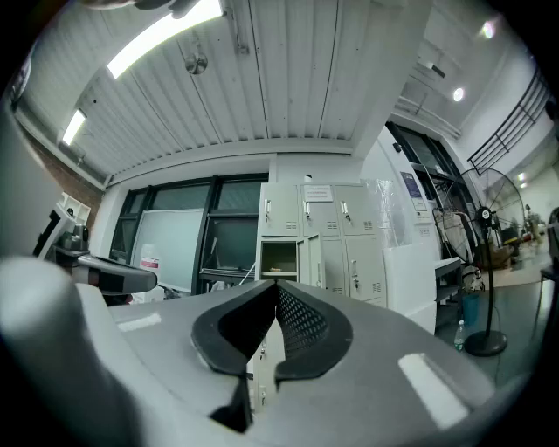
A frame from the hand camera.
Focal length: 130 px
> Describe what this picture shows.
A wide-angle view past a dark gripper shows a room with light-coloured metal lockers, dark-framed windows, a black standing fan and bright ceiling lights.
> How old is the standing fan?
The photo doesn't show how old the fan is, so I can't tell.
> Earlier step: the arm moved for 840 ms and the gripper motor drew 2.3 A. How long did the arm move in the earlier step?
The arm moved for 840 ms.
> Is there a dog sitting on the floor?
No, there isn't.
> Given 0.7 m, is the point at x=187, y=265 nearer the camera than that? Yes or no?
No.
